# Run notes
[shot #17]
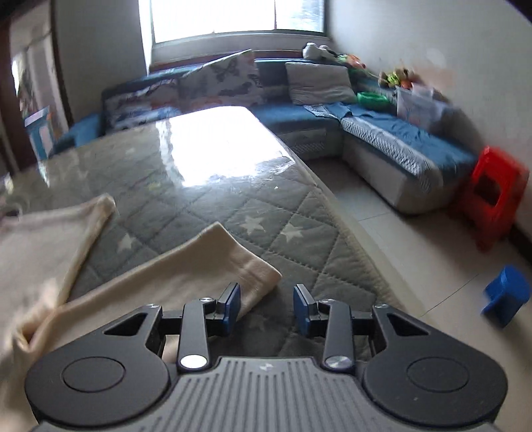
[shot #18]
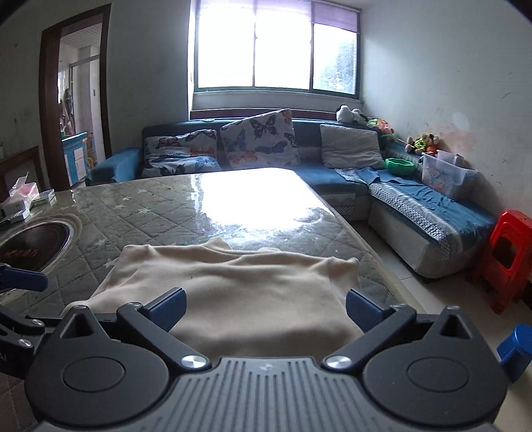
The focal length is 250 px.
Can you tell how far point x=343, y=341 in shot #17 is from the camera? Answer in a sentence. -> The distance between the lens and point x=343, y=341 in shot #17 is 2.6 inches.
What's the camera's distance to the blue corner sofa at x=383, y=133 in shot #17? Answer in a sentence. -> The distance between the lens and the blue corner sofa at x=383, y=133 in shot #17 is 49.7 inches.
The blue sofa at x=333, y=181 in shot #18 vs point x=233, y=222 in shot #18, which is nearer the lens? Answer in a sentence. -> In the depth comparison of the blue sofa at x=333, y=181 in shot #18 and point x=233, y=222 in shot #18, the closer one is point x=233, y=222 in shot #18.
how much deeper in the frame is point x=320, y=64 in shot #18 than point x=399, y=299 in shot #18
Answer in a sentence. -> The offset in depth of point x=320, y=64 in shot #18 relative to point x=399, y=299 in shot #18 is 91.0 inches.
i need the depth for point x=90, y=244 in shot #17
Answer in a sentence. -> The camera sees point x=90, y=244 in shot #17 at a depth of 8.3 inches.
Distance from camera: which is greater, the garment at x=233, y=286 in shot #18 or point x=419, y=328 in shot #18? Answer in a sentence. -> Checking the garment at x=233, y=286 in shot #18 against point x=419, y=328 in shot #18, the farther from the camera turns out to be the garment at x=233, y=286 in shot #18.
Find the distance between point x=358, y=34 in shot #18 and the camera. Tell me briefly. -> Point x=358, y=34 in shot #18 is at a depth of 91.5 inches.
